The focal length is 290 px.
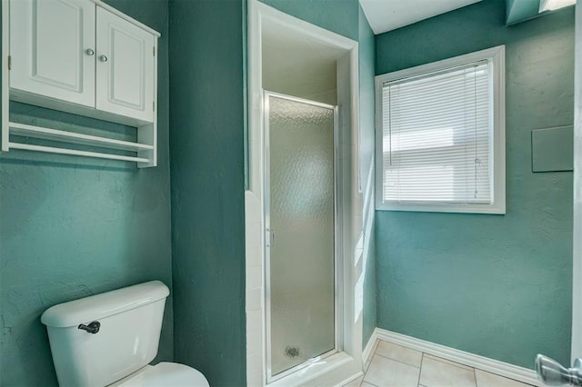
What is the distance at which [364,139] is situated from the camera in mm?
2096

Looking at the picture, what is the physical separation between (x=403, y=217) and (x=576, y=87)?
1737 millimetres

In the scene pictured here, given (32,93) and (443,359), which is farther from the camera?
(443,359)

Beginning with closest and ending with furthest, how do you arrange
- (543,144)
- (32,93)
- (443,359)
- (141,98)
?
1. (32,93)
2. (141,98)
3. (543,144)
4. (443,359)

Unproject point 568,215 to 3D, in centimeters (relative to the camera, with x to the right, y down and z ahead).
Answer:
(167, 13, 174)

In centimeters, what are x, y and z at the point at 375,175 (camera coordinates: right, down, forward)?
(70, -15, 239)

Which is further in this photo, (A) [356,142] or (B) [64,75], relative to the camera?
(A) [356,142]

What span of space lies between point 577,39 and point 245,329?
151 cm

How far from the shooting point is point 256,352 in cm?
142

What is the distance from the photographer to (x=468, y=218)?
204cm

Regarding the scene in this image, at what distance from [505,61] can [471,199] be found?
0.93 m

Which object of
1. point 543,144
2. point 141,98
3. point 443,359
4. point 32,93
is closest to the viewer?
point 32,93

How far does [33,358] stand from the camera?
4.05 ft

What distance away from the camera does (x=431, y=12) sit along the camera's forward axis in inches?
82.7

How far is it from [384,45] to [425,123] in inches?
29.0

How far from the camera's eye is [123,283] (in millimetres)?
1515

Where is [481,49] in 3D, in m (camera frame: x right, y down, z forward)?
(1.30, -0.98, 1.97)

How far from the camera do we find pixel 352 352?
188 centimetres

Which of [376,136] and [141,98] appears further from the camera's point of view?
[376,136]

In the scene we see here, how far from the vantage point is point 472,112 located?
6.64ft

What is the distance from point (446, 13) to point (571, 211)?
1.56 meters

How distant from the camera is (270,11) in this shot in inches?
58.2

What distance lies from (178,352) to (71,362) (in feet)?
2.04
